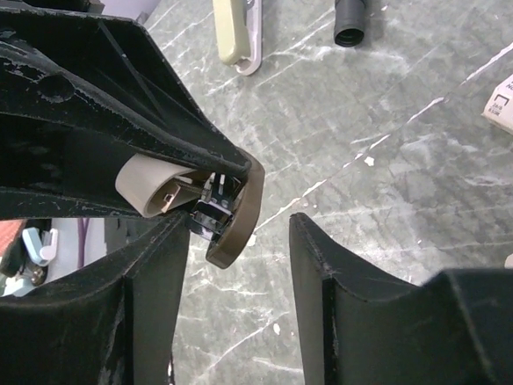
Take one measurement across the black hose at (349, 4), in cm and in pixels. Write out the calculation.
True span ≈ 2.4 cm
Edges: (334, 4), (365, 5)
Span in the image = √((365 − 334)² + (5 − 4)²) = 31 px
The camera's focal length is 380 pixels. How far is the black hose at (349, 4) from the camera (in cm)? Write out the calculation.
Distance from the camera = focal length × true span ÷ span in the image = 380 × 2.4 ÷ 31 = 29.4 cm
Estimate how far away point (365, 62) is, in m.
0.30
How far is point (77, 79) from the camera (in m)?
0.11
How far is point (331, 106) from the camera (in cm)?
31.2
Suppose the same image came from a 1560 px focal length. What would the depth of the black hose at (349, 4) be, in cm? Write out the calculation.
Distance from the camera = focal length × true span ÷ span in the image = 1560 × 2.4 ÷ 31 = 120.8 cm
